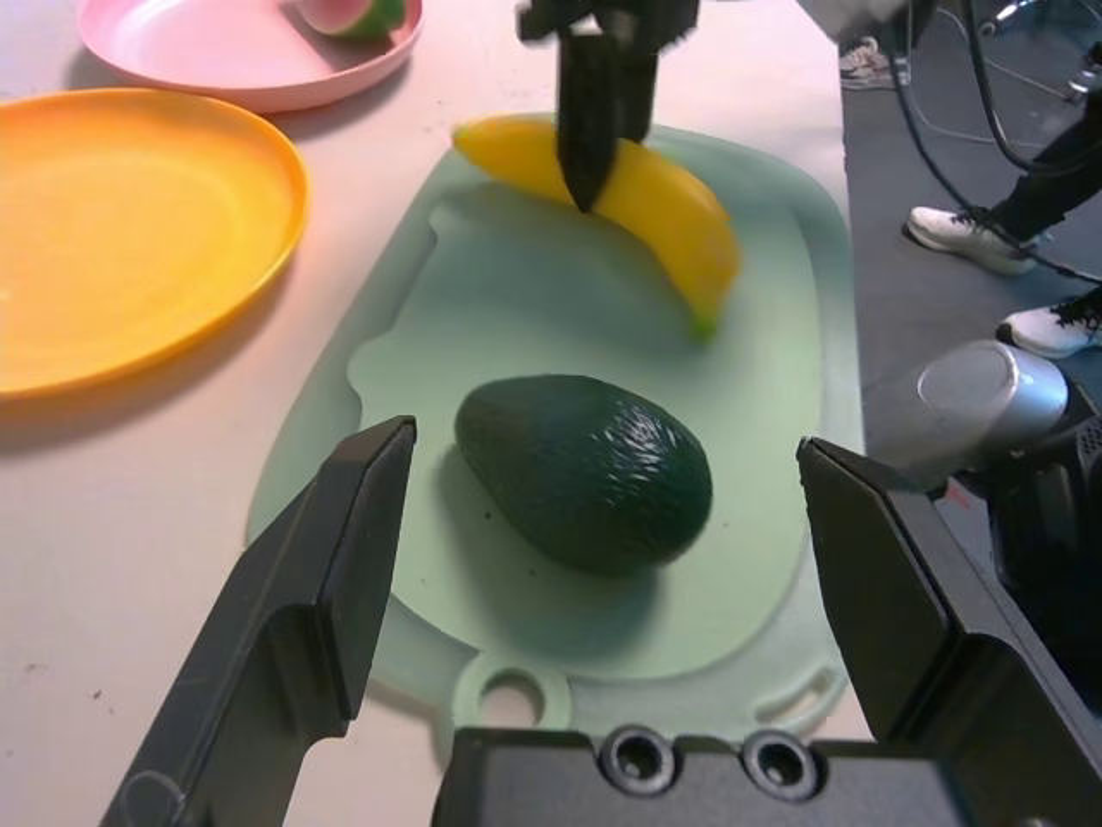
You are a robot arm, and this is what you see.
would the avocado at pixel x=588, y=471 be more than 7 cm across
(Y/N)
N
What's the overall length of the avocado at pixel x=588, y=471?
Around 8.3 cm long.
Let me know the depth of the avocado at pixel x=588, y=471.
17.7 cm.
